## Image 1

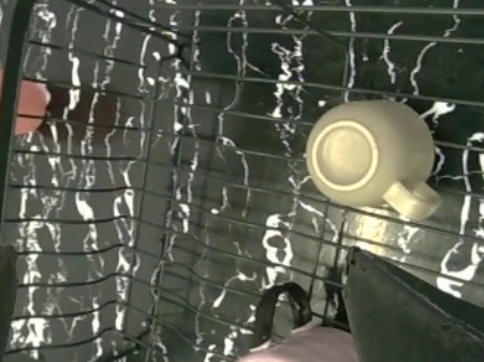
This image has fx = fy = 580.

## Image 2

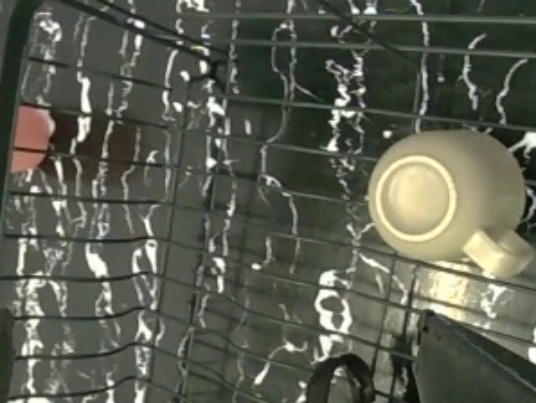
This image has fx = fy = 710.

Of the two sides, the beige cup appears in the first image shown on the right.
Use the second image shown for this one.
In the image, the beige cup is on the right.
